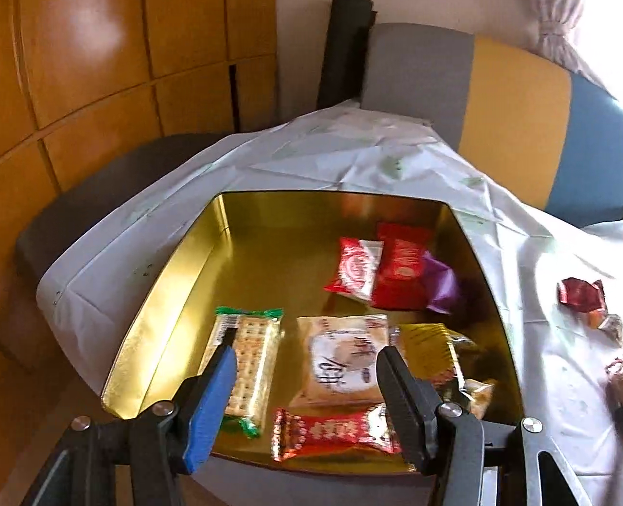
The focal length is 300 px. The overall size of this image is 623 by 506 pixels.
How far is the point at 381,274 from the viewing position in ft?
0.932

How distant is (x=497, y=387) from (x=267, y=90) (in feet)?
4.650

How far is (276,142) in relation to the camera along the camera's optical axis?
59.5 centimetres

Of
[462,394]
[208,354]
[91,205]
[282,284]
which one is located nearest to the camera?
[462,394]

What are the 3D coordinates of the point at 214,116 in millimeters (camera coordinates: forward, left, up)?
(996, 363, 525)

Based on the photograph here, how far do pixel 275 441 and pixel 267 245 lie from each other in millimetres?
223

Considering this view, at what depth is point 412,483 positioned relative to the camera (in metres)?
0.143

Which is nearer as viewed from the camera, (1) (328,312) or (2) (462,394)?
(2) (462,394)

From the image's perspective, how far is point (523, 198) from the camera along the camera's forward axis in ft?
2.720

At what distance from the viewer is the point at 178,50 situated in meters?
0.712

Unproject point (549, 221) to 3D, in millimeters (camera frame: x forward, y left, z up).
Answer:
(401, -429, 66)

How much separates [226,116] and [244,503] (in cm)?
120.1

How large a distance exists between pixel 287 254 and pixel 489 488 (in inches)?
11.78

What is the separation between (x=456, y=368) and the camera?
16.9 cm

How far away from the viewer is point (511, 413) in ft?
0.458

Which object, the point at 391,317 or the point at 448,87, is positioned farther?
the point at 448,87

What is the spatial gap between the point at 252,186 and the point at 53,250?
13.96 inches

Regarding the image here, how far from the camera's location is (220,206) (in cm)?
34.1

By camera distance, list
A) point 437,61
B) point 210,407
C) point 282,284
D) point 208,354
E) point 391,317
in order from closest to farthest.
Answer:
point 210,407 < point 208,354 < point 391,317 < point 282,284 < point 437,61

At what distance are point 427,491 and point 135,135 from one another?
970 millimetres

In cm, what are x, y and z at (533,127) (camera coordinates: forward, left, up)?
(71.3, -73.9, 43.4)

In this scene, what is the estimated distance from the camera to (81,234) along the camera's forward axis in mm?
372

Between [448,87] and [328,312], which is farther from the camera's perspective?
[448,87]
